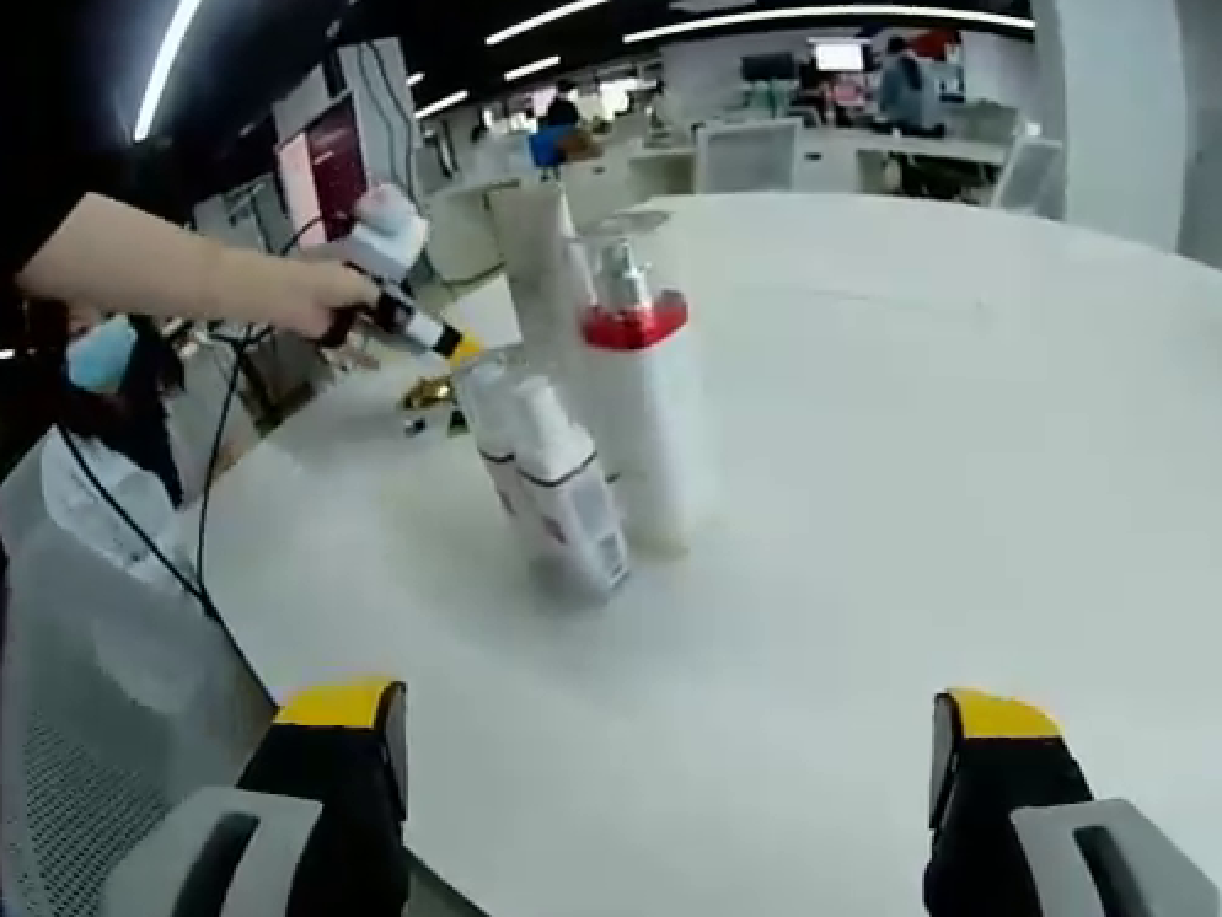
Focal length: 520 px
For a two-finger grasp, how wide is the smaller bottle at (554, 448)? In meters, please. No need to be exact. My estimate is 0.03 m.
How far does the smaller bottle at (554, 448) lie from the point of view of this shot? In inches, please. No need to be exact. I'd estimate 8 in.
